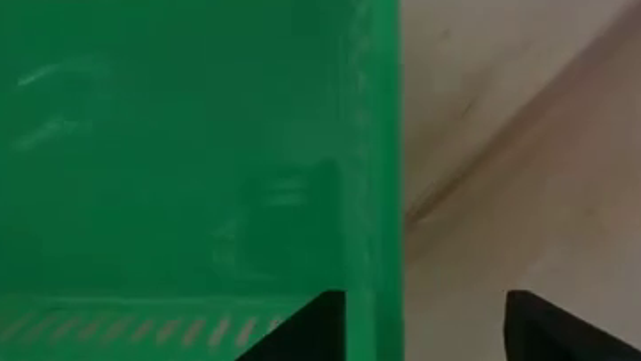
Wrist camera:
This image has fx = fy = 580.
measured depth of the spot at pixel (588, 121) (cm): 14
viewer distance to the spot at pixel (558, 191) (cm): 15
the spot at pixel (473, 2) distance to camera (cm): 14
